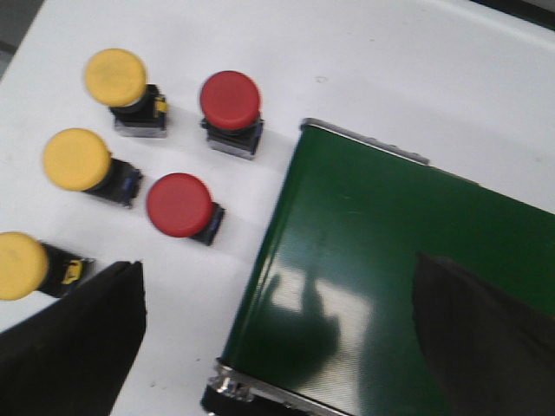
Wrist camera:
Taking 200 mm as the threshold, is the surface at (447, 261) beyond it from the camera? no
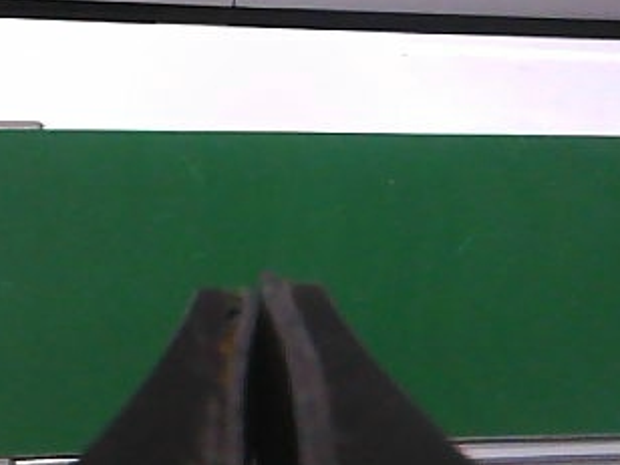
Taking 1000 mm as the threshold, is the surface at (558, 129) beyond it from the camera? no
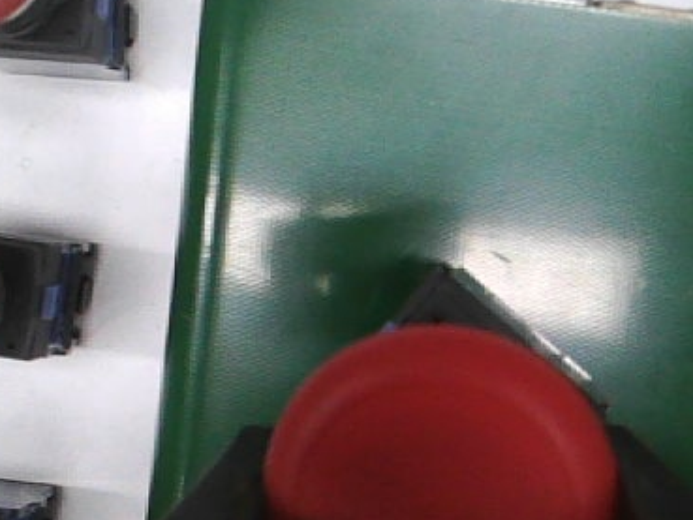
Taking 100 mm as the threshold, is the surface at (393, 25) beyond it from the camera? yes
